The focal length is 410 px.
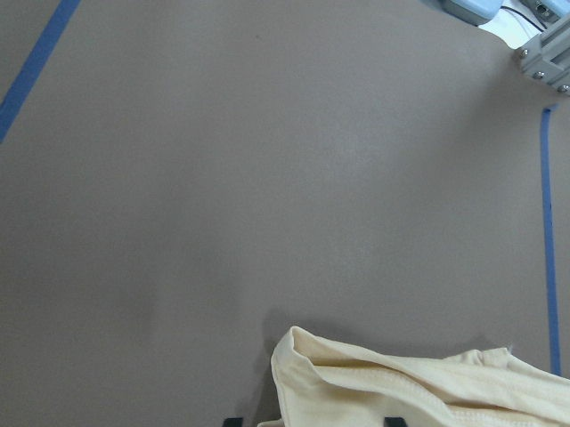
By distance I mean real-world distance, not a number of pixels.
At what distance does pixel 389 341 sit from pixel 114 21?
0.898 feet

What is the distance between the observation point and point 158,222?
0.787 feet

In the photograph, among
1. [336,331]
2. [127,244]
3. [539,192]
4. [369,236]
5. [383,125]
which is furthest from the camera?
[539,192]

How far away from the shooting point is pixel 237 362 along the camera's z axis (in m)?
0.229

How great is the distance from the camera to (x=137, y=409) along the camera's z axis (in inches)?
8.11

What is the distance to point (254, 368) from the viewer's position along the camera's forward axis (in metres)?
0.232

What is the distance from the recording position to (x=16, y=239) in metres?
0.212

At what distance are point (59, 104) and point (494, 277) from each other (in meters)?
0.318

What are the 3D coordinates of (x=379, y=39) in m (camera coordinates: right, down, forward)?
(0.080, -0.150, 0.352)

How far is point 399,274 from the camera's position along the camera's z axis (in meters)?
0.283

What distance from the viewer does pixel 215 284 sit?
0.788ft

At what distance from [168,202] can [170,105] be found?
2.61 inches

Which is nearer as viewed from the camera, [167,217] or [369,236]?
[167,217]

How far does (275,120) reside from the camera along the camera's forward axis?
0.290m

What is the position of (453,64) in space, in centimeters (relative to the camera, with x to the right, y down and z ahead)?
(15.2, -13.7, 37.4)

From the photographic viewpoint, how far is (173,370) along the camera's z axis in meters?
0.217

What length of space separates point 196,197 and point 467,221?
0.208 metres

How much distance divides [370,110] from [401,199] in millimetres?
75

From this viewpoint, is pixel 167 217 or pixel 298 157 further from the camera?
pixel 298 157

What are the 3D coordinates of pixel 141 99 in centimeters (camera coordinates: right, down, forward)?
(-9.1, -7.3, 26.0)

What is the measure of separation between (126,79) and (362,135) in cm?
16.8

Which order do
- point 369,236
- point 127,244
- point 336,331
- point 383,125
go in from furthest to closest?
point 383,125, point 369,236, point 336,331, point 127,244

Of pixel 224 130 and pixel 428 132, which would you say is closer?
pixel 224 130
